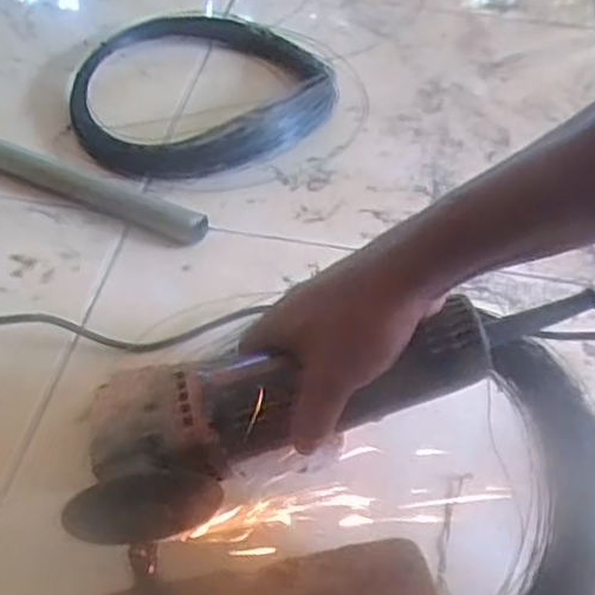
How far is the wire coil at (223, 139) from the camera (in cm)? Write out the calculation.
Edges: (69, 106), (335, 84)
Physical size ≈ 29.2 cm
Size in the image = √((335 − 69)² + (106 − 84)²) = 267 px
Focal length ≈ 780 px
Distance = focal length × physical size ÷ size in the image = 780 × 29.2 ÷ 267 = 85.3 cm
